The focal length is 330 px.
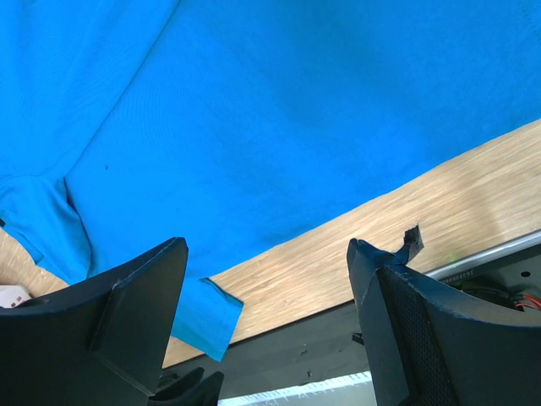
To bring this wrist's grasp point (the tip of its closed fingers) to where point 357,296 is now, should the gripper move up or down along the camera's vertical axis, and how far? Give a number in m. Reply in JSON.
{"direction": "down", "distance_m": 0.021}

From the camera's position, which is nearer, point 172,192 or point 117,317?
point 117,317

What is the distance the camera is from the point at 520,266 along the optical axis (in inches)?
10.44

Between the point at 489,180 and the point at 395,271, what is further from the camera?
the point at 489,180

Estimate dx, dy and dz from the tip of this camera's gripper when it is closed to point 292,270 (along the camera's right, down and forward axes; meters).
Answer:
(0.025, 0.054, 0.204)

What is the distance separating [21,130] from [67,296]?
0.367 metres

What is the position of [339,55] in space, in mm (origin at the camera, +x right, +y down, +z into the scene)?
(46, -99, 222)

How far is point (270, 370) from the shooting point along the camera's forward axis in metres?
0.480

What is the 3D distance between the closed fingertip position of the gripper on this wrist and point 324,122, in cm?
13.5

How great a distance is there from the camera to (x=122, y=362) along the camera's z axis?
0.280ft

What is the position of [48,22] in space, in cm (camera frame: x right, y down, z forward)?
(-18.4, -14.8, 27.0)

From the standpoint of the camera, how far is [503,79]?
0.202 metres

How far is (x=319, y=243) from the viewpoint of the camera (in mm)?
322

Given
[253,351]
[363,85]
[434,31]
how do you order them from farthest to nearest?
[253,351]
[363,85]
[434,31]

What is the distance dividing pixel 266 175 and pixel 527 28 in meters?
0.198

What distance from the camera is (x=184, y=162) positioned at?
12.30 inches

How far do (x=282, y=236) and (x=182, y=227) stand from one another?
0.115 m

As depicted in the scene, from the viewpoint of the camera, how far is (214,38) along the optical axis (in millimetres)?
240

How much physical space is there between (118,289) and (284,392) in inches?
19.83

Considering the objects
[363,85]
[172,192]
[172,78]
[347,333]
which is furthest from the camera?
[347,333]

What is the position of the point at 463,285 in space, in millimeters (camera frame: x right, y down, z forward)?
(165, 71, 282)

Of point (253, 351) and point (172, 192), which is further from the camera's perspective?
point (253, 351)

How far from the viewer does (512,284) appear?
0.275 metres

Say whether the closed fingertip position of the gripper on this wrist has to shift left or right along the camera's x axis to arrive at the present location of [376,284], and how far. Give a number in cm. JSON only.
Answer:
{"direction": "right", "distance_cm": 3.8}

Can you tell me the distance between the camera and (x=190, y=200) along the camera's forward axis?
1.107 ft

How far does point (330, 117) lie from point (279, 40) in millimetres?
65

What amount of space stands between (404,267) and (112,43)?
10.91 inches
